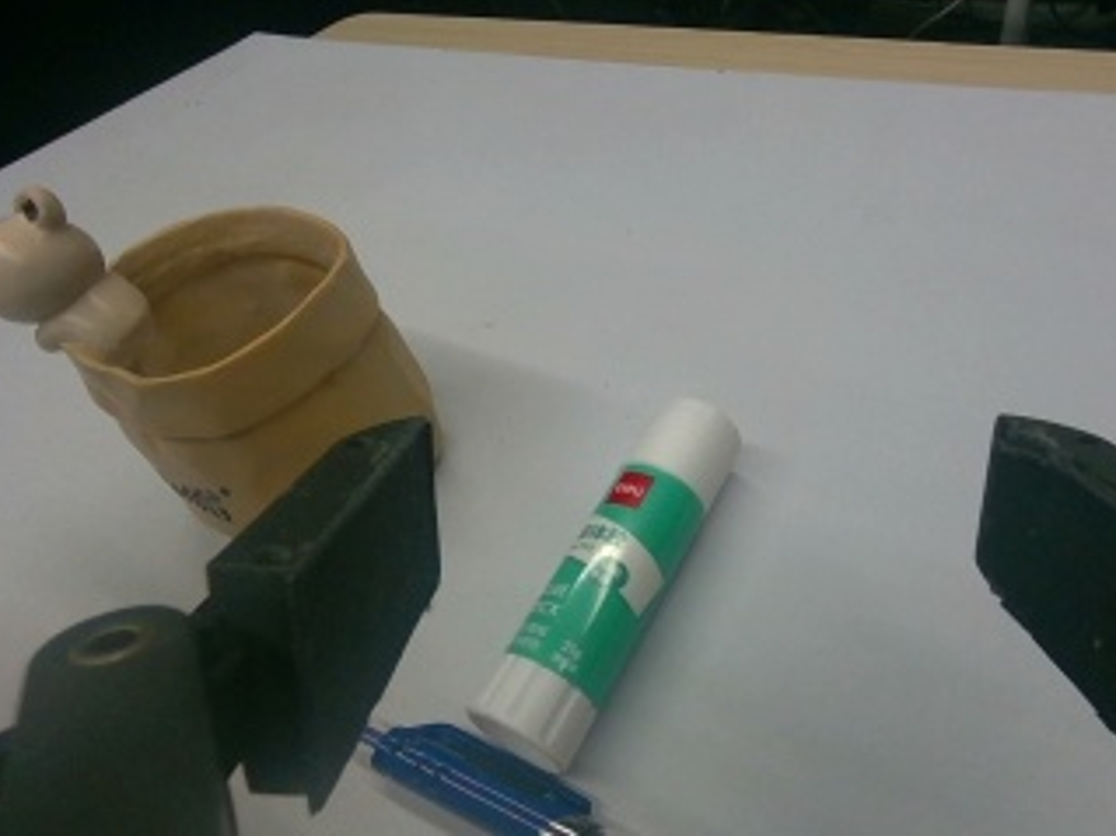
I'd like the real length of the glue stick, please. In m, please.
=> ~0.096 m.
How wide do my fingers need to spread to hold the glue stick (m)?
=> ~0.023 m.
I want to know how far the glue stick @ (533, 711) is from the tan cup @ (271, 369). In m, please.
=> ~0.095 m.
